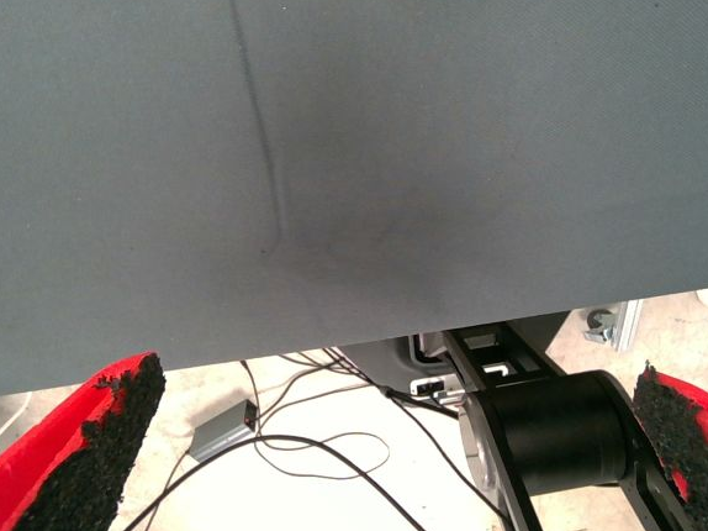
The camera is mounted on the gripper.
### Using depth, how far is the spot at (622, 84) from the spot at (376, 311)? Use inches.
6.1 inches

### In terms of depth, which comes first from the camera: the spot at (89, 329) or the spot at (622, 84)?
the spot at (622, 84)

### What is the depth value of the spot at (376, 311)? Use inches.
10.0 inches

